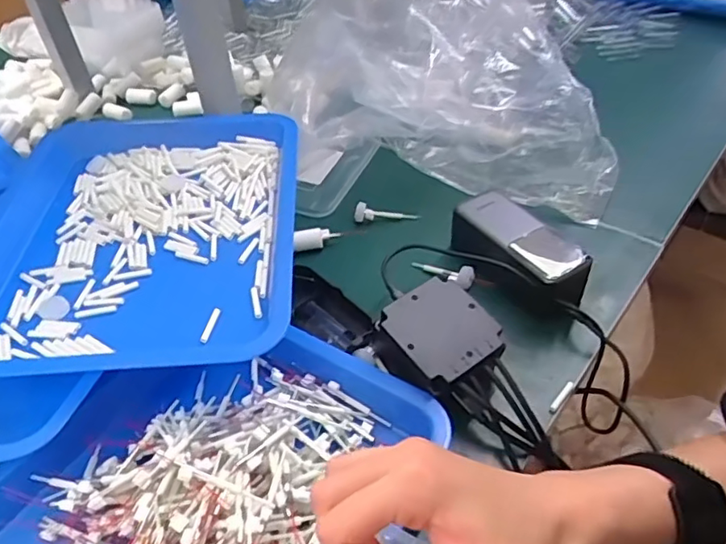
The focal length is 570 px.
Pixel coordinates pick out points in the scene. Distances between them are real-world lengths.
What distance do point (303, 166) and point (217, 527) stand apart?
0.382 m

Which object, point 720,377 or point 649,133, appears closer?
point 649,133

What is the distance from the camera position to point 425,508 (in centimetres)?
23.2

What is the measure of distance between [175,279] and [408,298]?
19.0 centimetres

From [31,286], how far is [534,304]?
41.0 cm

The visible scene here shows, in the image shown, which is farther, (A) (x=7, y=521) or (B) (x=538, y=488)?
(A) (x=7, y=521)

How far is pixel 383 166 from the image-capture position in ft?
2.560

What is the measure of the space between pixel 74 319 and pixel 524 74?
0.518 m

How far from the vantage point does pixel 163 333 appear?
423 millimetres

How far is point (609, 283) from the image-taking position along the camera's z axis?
514 mm

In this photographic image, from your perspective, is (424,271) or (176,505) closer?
(176,505)

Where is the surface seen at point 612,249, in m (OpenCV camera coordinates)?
(0.229, -0.021, 0.535)

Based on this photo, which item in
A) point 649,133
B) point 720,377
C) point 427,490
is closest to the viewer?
point 427,490

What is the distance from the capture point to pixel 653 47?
0.819 metres

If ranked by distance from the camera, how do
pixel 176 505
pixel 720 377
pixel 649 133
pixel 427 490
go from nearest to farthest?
pixel 427 490, pixel 176 505, pixel 649 133, pixel 720 377

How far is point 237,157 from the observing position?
0.579 metres

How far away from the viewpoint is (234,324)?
1.389 ft

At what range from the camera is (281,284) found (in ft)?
1.420

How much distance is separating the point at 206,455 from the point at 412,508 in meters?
0.187

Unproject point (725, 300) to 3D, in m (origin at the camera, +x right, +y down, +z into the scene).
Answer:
(0.888, 0.070, 1.432)

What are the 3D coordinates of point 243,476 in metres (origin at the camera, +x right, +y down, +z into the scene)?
(-0.076, 0.130, 0.364)

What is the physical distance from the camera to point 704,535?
0.275 metres

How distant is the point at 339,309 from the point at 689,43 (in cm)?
67.0
